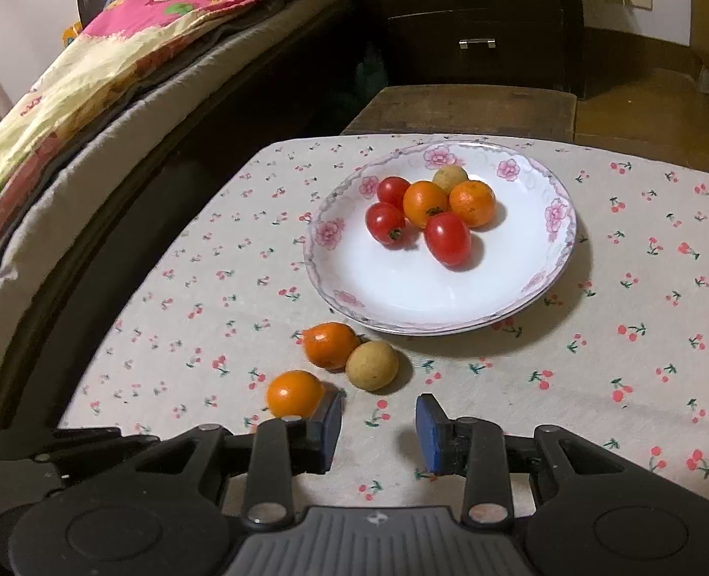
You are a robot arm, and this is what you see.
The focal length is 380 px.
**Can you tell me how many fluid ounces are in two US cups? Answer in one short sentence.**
Two US cups hold 16 US fluid ounces.

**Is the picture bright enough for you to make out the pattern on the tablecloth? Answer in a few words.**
Yes, bright enough

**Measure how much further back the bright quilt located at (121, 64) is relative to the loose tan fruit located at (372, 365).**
Depth difference is 0.175 m.

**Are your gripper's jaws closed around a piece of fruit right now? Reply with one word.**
No

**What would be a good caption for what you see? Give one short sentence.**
A robot gripper reaches over a patterned tablecloth towards small fruits near a floral plate.

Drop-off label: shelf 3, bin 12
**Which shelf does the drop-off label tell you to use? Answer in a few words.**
Shelf 3

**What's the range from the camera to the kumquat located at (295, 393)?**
0.206 m.

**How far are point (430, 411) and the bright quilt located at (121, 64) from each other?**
I'd say 0.567 m.

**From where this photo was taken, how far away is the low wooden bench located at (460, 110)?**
About 0.409 m.

